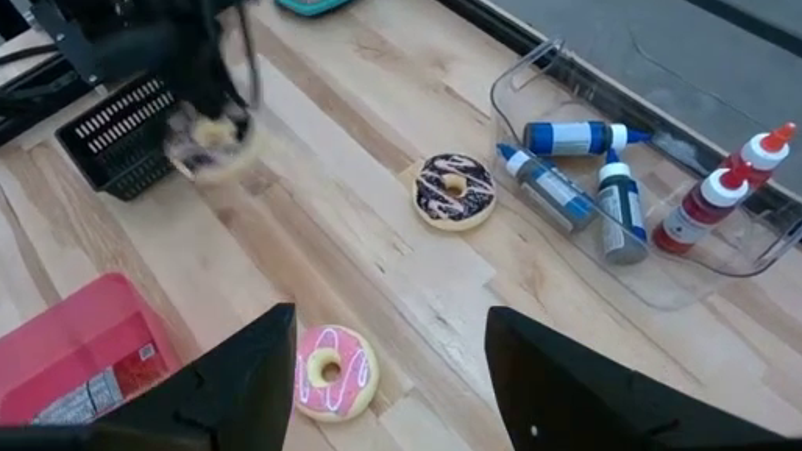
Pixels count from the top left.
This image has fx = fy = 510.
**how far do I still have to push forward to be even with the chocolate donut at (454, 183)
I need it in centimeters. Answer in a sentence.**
In the pointing direction, the distance still to close between the jaws and the chocolate donut at (454, 183) is 40.9 centimeters.

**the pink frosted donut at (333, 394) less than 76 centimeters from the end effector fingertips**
yes

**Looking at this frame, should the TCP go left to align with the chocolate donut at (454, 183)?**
no

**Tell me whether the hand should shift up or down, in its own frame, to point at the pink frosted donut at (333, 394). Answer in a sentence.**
In the gripper's frame, pointing straight at the pink frosted donut at (333, 394) requires the gripper to move down.

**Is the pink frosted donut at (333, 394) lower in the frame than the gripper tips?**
Yes.

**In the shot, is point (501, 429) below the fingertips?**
Yes.

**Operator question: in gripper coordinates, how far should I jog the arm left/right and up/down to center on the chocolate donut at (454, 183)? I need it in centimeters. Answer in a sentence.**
The alignment correction needed for the chocolate donut at (454, 183) in gripper coordinates is 10.0 centimeters to the right and 7.2 centimeters down.

